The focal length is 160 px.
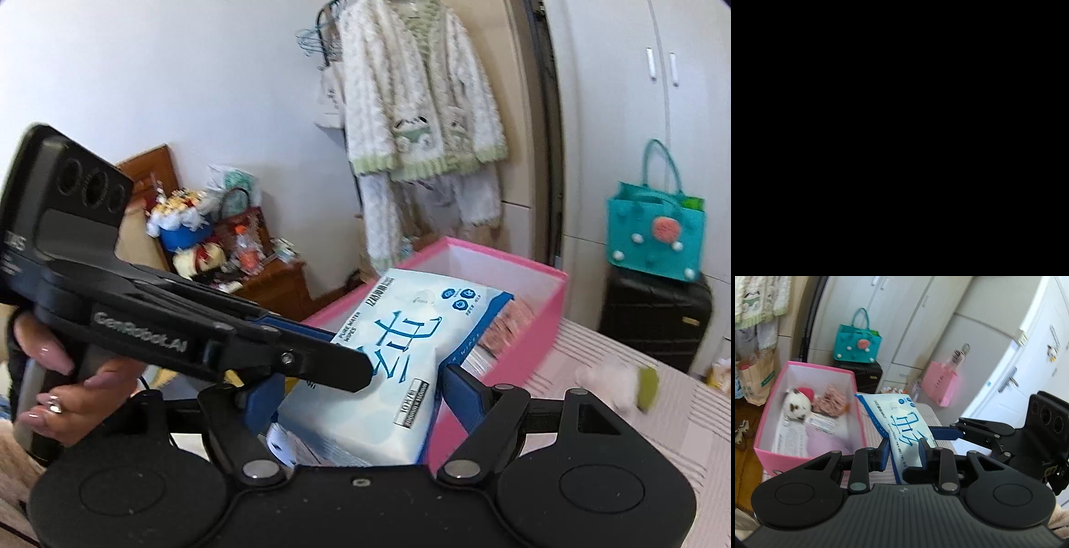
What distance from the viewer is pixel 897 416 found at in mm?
183

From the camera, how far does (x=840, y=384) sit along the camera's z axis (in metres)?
0.44

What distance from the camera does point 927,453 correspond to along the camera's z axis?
11.2 cm

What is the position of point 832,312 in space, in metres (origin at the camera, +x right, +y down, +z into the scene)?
(-0.471, -0.614, 0.827)

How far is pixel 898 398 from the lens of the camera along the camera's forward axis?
7.93 inches

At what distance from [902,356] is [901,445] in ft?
4.03

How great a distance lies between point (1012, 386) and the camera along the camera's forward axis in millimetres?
959

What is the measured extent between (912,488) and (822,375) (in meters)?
0.43

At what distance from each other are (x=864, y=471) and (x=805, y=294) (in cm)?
129.9

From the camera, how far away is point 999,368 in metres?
0.83

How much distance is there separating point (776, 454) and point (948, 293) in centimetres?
141.0

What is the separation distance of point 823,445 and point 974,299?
1402mm

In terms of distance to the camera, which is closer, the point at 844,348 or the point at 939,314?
the point at 844,348

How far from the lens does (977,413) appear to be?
1.06m

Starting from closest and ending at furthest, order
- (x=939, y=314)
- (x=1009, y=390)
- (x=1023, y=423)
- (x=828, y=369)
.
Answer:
(x=828, y=369)
(x=1009, y=390)
(x=939, y=314)
(x=1023, y=423)

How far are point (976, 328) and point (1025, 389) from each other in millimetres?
675

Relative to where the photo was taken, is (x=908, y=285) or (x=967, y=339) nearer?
(x=908, y=285)

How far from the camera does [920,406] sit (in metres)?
0.68

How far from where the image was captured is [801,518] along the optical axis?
0.03 metres

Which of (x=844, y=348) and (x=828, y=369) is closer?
(x=828, y=369)

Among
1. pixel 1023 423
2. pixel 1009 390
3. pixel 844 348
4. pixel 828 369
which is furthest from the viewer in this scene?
pixel 1023 423

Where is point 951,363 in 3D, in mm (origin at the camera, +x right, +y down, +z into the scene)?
(368, -315, 1127)

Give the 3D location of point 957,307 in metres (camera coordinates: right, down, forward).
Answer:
(0.495, -0.888, 1.150)
